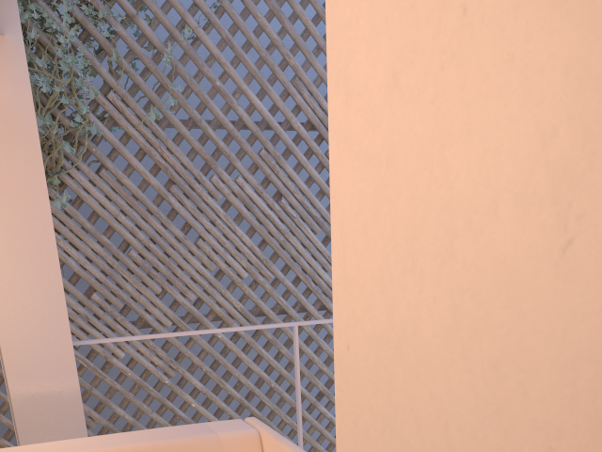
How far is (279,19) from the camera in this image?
3.82 metres

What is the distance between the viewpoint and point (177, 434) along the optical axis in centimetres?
154

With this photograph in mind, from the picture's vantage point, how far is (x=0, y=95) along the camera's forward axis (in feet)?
5.76

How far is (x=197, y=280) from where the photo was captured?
3618 millimetres

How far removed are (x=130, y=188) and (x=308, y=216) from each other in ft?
2.71

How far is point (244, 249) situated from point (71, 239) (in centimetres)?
75

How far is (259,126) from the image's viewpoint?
3.84 m

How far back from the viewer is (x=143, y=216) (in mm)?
3514

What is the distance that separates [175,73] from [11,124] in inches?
76.1

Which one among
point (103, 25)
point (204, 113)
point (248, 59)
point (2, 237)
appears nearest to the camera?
point (2, 237)

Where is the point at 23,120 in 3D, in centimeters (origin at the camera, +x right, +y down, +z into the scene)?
(-55, -18, 177)

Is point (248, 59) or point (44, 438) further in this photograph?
point (248, 59)

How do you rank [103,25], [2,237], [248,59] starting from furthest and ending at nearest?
[248,59], [103,25], [2,237]

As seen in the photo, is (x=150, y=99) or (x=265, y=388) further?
(x=265, y=388)

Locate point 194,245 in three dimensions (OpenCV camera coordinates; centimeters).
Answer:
(-46, 9, 362)

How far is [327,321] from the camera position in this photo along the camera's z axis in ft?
6.98

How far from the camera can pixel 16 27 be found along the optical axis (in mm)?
1771

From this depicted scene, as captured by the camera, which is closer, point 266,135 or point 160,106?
point 160,106

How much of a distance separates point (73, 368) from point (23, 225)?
0.30m

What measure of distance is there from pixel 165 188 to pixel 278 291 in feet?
5.70

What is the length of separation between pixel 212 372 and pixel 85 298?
0.64 metres

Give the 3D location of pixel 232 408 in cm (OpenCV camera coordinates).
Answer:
(-46, 110, 505)

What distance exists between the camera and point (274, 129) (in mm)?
3806
